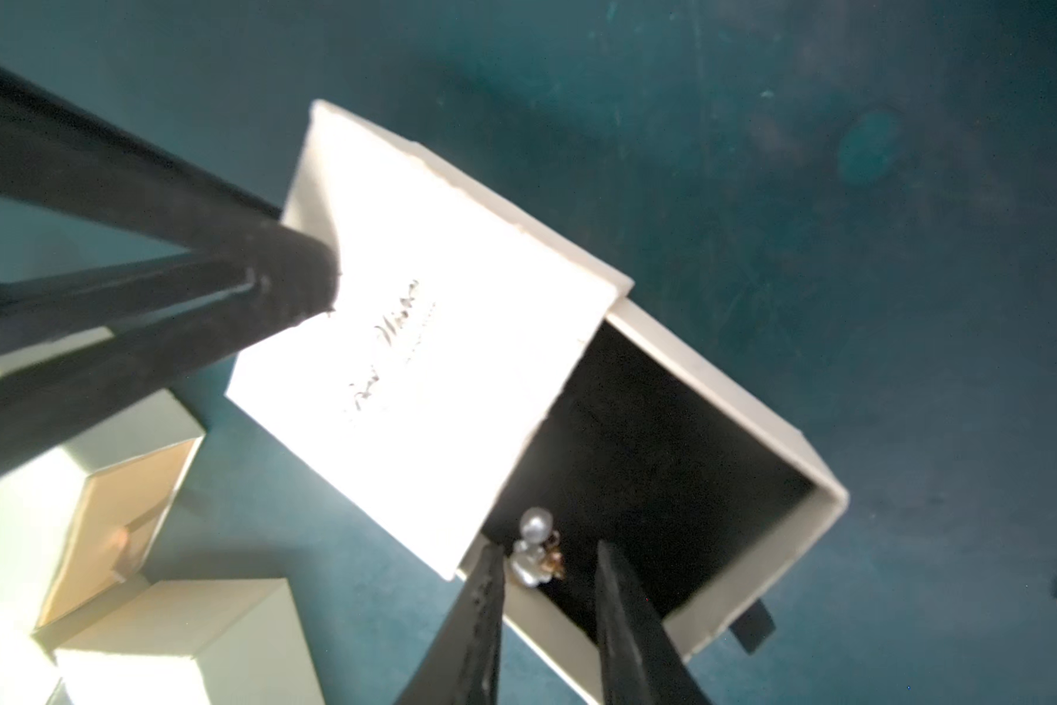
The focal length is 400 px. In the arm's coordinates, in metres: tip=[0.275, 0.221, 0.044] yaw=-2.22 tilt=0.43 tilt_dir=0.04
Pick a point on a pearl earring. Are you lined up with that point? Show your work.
Pearl earring: at (532, 546)
Spot straight below the gripper: (548, 540)
Error right in the image ≈ -0.004 m
Error up in the image ≈ -0.002 m
Image right, in the arm's axes = (cos(yaw), sin(yaw)) = (cos(-2.22), sin(-2.22)) = (-0.605, -0.797)
Image up, in the arm's axes = (-sin(yaw), cos(yaw)) = (0.797, -0.605)
Move = error right × image right + error up × image up = -0.004 × (-0.605, -0.797) + (-0.002) × (0.797, -0.605) = (0.001, 0.004) m
New position = tip + move = (0.275, 0.221) + (0.001, 0.004) = (0.276, 0.225) m
Length of the move = √(0.001² + 0.004²) = 0.004 m
Lined up (within 0.02 m)? 0.004 < 0.02, so yes
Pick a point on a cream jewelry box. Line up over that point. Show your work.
Cream jewelry box: at (429, 341)
Spot straight below the gripper: (548, 540)
Error right in the image ≈ -0.025 m
Error up in the image ≈ 0.053 m
Image right, in the arm's axes = (cos(yaw), sin(yaw)) = (cos(-2.22), sin(-2.22)) = (-0.605, -0.797)
Image up, in the arm's axes = (-sin(yaw), cos(yaw)) = (0.797, -0.605)
Move = error right × image right + error up × image up = -0.025 × (-0.605, -0.797) + 0.053 × (0.797, -0.605) = (0.057, -0.012) m
New position = tip + move = (0.275, 0.221) + (0.057, -0.012) = (0.332, 0.209) m
Length of the move = √(0.057² + (-0.012)²) = 0.058 m
Lined up before moving (within 0.02 m)? 0.058 ≥ 0.02, so no
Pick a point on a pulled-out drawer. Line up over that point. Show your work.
Pulled-out drawer: at (820, 487)
Spot straight below the gripper: (548, 540)
Error right in the image ≈ 0.057 m
Error up in the image ≈ 0.028 m
Image right, in the arm's axes = (cos(yaw), sin(yaw)) = (cos(-2.22), sin(-2.22)) = (-0.605, -0.797)
Image up, in the arm's axes = (-sin(yaw), cos(yaw)) = (0.797, -0.605)
Move = error right × image right + error up × image up = 0.057 × (-0.605, -0.797) + 0.028 × (0.797, -0.605) = (-0.012, -0.062) m
New position = tip + move = (0.275, 0.221) + (-0.012, -0.062) = (0.263, 0.159) m
Length of the move = √((-0.012)² + (-0.062)²) = 0.063 m
Lined up before moving (within 0.02 m)? 0.063 ≥ 0.02, so no
